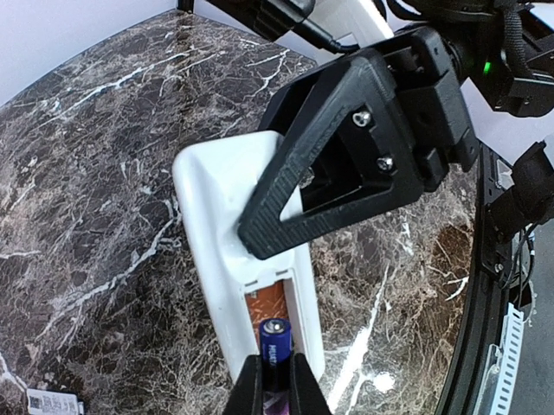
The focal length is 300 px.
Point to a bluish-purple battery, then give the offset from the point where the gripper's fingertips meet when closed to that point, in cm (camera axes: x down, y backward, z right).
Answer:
(276, 344), offset (-1.3, 1.0, 0.0)

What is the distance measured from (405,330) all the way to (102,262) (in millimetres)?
305

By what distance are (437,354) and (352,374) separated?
0.346 feet

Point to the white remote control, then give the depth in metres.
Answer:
[221, 199], 0.105 metres

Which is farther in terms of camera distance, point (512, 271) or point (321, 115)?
point (512, 271)

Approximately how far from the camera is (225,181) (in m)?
0.10

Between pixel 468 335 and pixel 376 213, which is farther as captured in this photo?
pixel 468 335

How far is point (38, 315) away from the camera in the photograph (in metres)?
0.20

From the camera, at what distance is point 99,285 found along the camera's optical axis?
0.23m

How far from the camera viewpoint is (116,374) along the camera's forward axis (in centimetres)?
19.7

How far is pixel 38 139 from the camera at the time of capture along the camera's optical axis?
29.9 centimetres

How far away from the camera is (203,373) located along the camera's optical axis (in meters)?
0.21

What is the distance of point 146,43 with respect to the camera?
447 mm

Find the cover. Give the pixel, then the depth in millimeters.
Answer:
(52, 402), 164 millimeters

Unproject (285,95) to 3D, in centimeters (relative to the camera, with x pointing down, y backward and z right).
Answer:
(-5.3, -13.2, 0.7)

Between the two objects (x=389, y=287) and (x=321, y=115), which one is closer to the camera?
(x=321, y=115)

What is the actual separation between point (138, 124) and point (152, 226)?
148 millimetres

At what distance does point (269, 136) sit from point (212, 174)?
0.03 m

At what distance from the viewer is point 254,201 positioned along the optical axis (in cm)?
10.4

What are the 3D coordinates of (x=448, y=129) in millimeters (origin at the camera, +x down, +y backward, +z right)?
(-31, -98, 70)
